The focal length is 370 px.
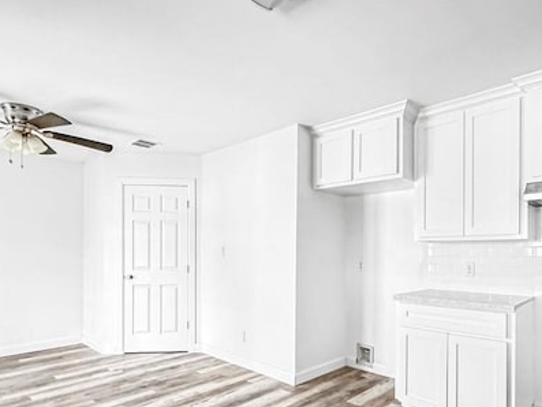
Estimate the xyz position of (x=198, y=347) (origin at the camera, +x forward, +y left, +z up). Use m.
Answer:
(4.82, 0.90, -1.88)

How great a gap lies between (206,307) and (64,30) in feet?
10.8

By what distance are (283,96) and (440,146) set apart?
1.38 metres

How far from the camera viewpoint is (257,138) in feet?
14.2

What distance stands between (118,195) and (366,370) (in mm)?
3679

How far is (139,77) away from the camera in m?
3.02

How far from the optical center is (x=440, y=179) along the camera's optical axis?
3039mm

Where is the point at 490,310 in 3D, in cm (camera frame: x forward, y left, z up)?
(230, -152, -74)

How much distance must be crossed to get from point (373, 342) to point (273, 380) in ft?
3.66

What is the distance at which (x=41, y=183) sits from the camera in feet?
18.0

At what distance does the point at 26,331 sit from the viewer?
518cm

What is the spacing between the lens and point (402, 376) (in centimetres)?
278

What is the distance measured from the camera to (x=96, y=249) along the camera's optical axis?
17.4 ft

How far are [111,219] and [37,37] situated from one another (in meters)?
2.84

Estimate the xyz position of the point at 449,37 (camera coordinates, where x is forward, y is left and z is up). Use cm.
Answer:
(216, -105, 95)

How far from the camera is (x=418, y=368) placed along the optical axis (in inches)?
105

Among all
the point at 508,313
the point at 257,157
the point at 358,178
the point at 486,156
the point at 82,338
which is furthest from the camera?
the point at 82,338

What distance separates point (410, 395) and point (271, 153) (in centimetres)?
271

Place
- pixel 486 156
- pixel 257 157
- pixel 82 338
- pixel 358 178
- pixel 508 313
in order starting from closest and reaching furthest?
pixel 508 313 < pixel 486 156 < pixel 358 178 < pixel 257 157 < pixel 82 338

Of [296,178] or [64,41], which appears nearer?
[64,41]

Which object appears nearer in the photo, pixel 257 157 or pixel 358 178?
pixel 358 178

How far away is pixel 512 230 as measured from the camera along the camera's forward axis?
2.54 meters

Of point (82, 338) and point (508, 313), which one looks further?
point (82, 338)
